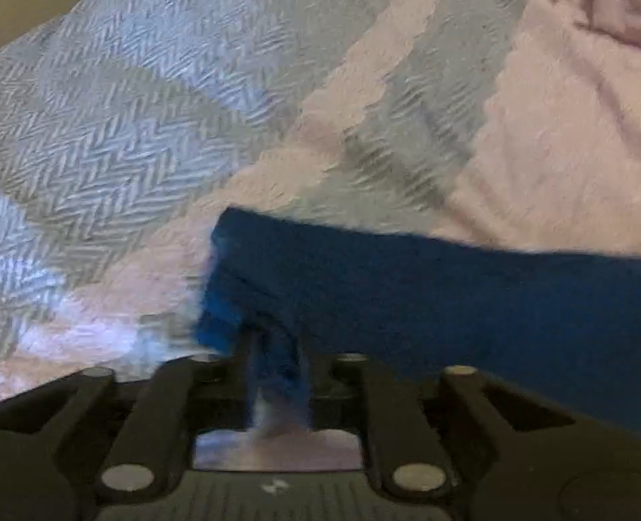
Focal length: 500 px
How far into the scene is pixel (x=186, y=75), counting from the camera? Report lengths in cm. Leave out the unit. 29
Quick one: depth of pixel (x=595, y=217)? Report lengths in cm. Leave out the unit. 23
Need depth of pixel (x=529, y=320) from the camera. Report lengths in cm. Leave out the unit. 18
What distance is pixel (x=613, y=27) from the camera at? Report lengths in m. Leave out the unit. 0.30
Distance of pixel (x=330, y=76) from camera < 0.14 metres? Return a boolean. False
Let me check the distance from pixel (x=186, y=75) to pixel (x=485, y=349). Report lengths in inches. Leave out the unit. 9
